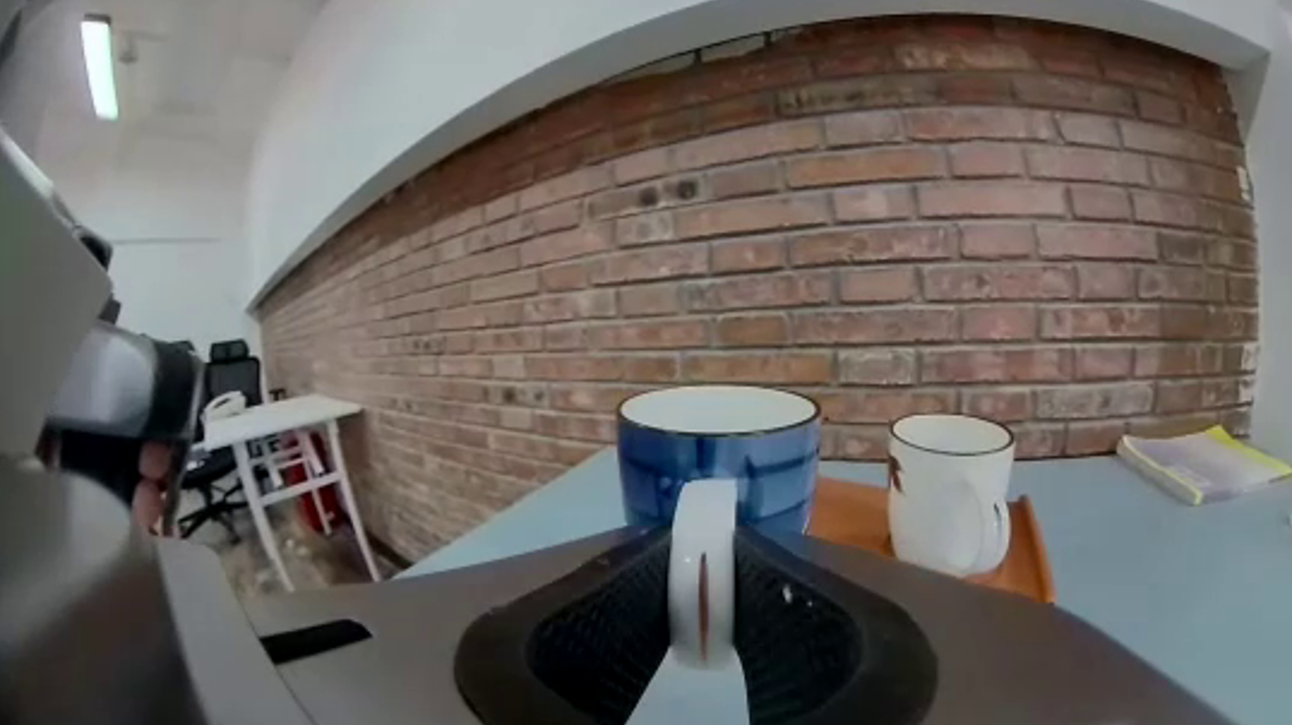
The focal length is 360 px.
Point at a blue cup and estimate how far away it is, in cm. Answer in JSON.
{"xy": [690, 440], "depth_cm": 11.1}
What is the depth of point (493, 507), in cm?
83.6
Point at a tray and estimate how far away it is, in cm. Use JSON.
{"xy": [848, 512], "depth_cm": 26.8}
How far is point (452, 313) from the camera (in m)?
0.800
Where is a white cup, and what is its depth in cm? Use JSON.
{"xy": [700, 589], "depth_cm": 9.2}
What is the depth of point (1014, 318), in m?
0.403
